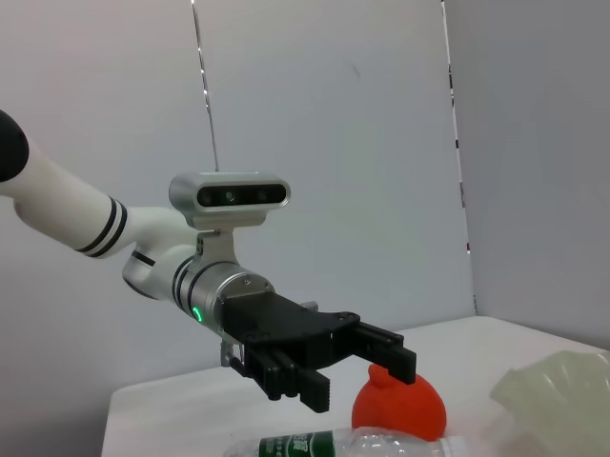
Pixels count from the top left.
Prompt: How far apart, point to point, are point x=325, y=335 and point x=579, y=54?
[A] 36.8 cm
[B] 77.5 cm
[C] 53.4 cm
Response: C

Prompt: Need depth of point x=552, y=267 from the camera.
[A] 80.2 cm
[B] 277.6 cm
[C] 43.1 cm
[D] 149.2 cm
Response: A

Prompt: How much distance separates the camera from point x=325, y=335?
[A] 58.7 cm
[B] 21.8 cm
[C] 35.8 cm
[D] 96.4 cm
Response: C

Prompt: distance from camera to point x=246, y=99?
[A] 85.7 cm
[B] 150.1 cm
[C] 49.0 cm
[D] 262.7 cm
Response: A

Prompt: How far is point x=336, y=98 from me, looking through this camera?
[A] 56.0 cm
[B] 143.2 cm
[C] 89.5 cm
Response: C

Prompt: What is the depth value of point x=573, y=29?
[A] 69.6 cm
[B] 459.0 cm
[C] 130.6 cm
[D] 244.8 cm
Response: A

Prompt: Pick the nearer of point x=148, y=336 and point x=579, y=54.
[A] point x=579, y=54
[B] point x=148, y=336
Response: A

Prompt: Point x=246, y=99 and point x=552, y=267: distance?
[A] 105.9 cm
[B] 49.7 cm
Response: B

